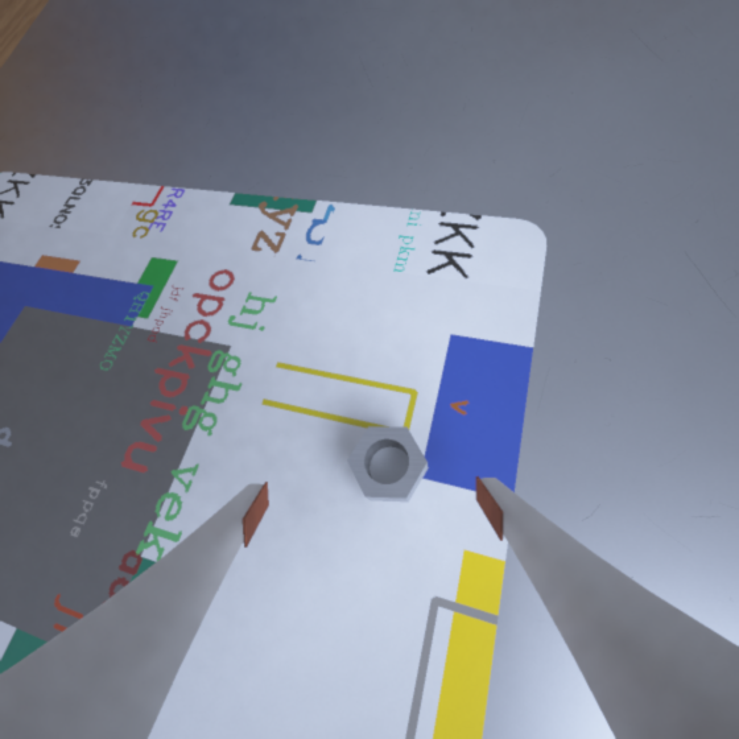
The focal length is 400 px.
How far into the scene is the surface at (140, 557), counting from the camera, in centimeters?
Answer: The surface at (140, 557) sits about 16.0 cm away.
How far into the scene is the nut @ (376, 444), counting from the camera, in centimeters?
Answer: The nut @ (376, 444) sits about 15.4 cm away.
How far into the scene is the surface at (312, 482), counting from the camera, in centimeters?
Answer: The surface at (312, 482) sits about 16.2 cm away.
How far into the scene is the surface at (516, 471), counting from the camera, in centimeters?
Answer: The surface at (516, 471) sits about 15.2 cm away.
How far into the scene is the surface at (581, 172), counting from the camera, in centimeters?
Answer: The surface at (581, 172) sits about 20.6 cm away.
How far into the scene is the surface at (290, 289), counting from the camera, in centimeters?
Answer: The surface at (290, 289) sits about 20.2 cm away.
